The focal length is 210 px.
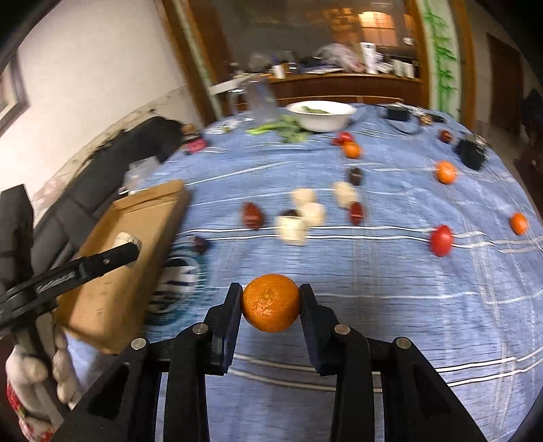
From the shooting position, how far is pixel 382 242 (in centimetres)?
20.3

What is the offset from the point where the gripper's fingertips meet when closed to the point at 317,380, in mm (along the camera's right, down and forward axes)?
(38, 79, 3)

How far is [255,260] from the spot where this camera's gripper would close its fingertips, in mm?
106

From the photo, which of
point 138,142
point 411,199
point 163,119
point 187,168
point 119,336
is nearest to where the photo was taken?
point 119,336

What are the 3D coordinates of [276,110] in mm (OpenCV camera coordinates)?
(21, -330, 484)

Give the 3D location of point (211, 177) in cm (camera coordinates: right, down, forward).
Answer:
(-11.4, -11.5, 39.7)

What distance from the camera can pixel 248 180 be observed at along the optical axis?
13.81 inches

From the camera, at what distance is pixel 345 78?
0.705m

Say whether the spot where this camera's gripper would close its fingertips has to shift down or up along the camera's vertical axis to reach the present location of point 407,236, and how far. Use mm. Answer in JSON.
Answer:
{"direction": "up", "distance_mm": 34}

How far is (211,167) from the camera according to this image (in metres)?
0.422

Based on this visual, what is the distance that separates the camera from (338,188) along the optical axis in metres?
0.250

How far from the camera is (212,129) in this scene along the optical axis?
646 millimetres

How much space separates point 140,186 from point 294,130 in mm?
416

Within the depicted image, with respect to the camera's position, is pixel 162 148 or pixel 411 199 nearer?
pixel 411 199

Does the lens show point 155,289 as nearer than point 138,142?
Yes

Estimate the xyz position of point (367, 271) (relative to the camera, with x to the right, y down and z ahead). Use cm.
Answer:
(9.8, 3.6, 18.8)

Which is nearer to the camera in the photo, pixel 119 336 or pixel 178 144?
pixel 119 336

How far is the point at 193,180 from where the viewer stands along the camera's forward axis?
1.350ft

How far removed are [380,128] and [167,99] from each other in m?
1.624

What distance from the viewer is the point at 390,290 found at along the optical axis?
0.546 feet

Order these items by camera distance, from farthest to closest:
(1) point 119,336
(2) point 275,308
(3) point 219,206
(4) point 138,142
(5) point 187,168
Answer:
(4) point 138,142 > (5) point 187,168 > (3) point 219,206 > (1) point 119,336 > (2) point 275,308

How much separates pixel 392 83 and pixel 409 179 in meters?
0.769

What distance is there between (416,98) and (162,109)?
1.687 m

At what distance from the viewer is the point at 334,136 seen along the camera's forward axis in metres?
0.398

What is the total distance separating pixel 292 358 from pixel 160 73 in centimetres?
191.5

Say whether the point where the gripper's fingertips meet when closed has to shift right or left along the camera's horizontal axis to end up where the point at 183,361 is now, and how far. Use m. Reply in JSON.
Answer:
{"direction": "left", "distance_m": 0.029}

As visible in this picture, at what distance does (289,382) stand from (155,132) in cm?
148.0
